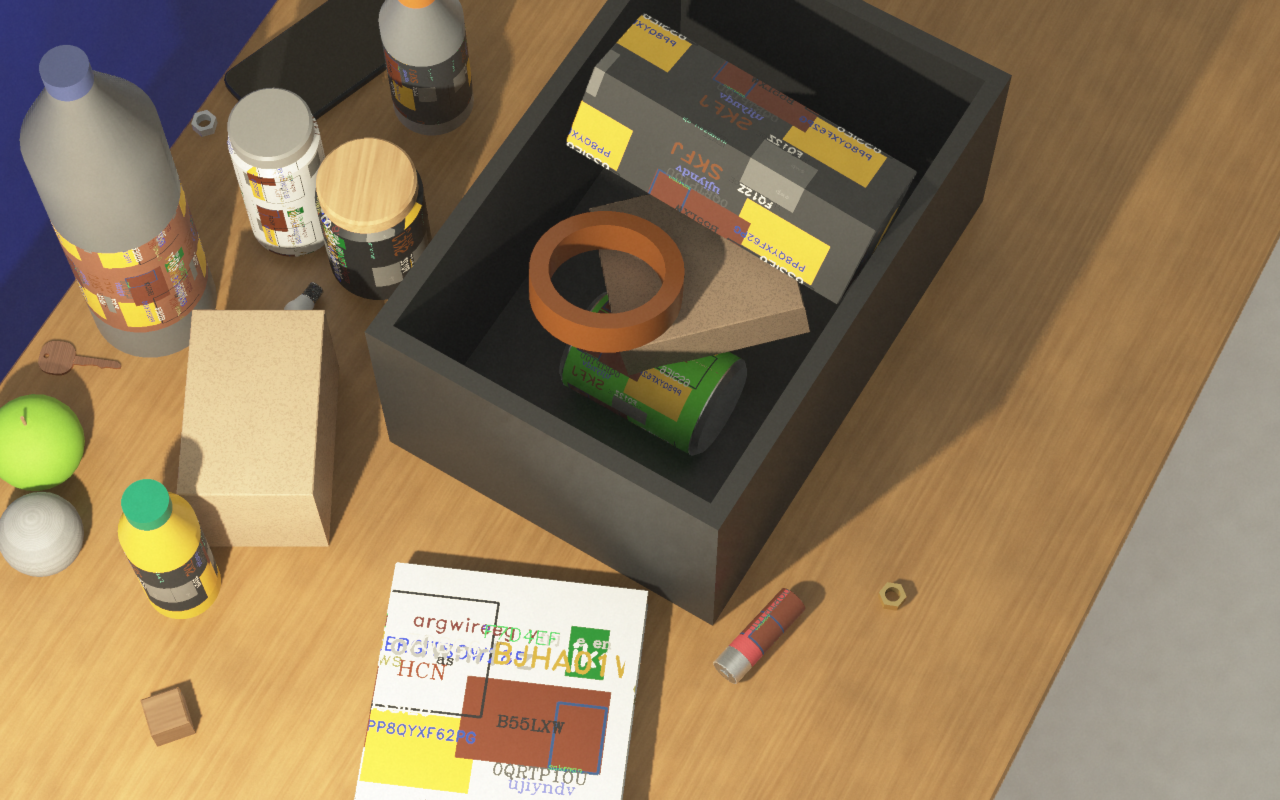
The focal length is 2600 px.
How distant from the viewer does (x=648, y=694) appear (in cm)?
171.9

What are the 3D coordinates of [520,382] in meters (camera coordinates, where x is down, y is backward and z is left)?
(-0.012, -1.812, 0.083)

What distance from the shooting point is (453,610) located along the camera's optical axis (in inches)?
67.60

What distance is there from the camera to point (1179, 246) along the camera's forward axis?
73.13 inches

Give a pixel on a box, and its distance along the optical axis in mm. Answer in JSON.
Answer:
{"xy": [260, 427], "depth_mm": 1702}

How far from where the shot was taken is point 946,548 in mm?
1761

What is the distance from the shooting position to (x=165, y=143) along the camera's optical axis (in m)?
1.65

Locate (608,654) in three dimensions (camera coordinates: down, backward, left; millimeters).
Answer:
(167, -1703, 21)

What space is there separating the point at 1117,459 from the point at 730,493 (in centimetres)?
33.5

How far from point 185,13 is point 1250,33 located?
0.94 m

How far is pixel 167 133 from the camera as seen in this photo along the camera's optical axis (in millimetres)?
2390

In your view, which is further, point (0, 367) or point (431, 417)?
point (0, 367)

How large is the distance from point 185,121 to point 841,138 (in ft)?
3.01

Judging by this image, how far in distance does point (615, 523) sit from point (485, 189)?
0.762ft

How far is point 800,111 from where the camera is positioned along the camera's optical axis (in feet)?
5.55

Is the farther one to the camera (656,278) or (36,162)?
(656,278)

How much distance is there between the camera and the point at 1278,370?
8.238 ft
